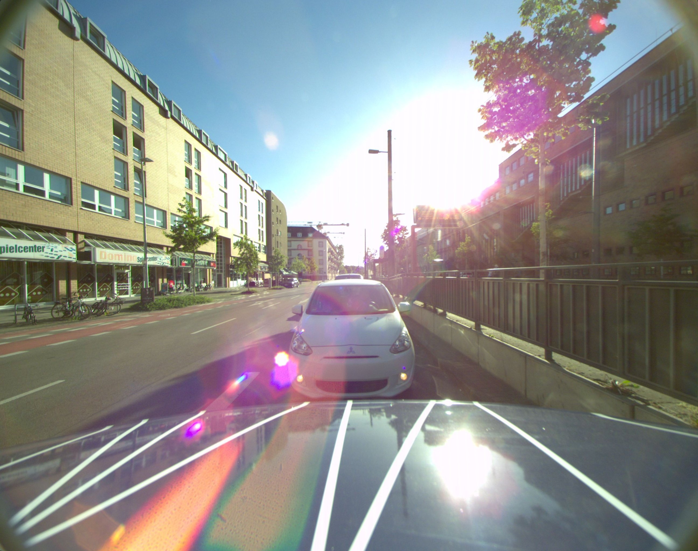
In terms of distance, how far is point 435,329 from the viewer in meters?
5.44

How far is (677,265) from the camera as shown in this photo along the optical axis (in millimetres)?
20253

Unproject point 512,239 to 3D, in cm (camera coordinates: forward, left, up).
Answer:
(4310, -2854, 678)

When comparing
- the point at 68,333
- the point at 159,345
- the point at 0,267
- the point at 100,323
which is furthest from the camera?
the point at 0,267

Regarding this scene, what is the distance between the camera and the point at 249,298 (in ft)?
72.6

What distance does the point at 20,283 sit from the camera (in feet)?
44.5

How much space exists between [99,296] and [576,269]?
4704cm

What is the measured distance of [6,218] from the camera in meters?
12.4

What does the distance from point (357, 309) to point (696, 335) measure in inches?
181

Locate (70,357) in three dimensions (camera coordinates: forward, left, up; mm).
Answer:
(5742, 6546, -1856)

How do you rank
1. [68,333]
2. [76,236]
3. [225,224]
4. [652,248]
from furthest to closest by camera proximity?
[225,224] > [652,248] > [76,236] > [68,333]

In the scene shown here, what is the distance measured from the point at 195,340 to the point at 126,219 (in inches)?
749

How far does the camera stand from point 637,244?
1989 cm

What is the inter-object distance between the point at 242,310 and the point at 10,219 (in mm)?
12387

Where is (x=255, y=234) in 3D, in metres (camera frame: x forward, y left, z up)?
(44.26, 17.20, 7.95)

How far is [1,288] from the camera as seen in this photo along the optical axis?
12.8 m

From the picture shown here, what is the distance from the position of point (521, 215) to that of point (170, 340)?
49251 millimetres

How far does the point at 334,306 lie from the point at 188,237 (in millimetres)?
17508

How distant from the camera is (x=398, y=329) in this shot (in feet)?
11.3

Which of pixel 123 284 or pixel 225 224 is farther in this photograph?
pixel 225 224

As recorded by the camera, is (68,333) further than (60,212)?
No

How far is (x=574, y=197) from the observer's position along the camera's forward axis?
105 feet
